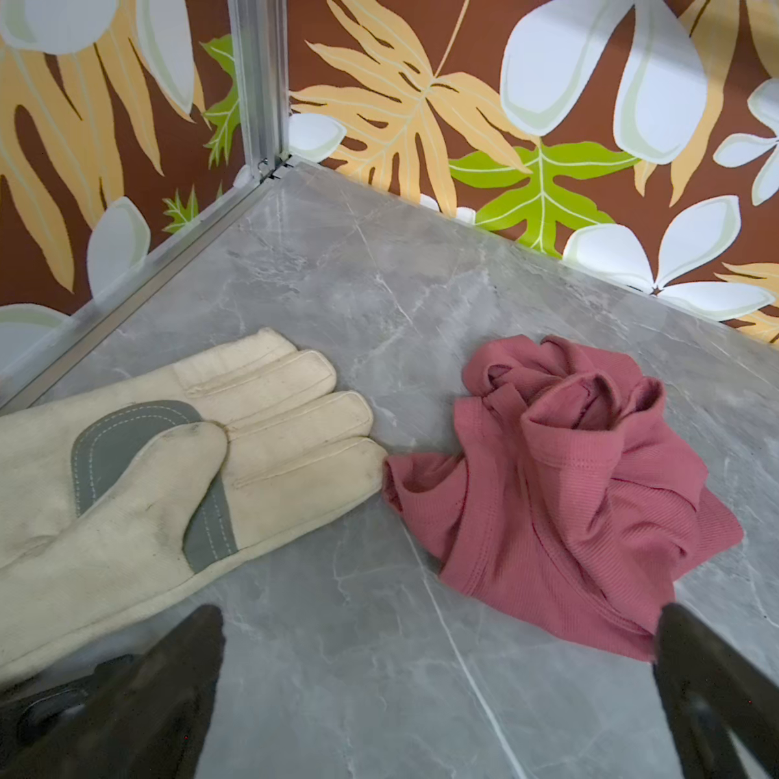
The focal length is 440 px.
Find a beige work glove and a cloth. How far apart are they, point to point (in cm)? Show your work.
Beige work glove: at (54, 491), depth ≈ 22.6 cm
Cloth: at (559, 491), depth ≈ 23.2 cm
Offset across the image ≈ 26.4 cm
Depth offset = 23.2 − 22.6 = 0.6 cm
Total distance = √(offset across the image² + depth offset²) = √(26.4² + 0.6²) = 26.4 cm
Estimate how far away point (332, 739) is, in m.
0.202
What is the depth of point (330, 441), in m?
0.279
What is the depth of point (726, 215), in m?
0.438
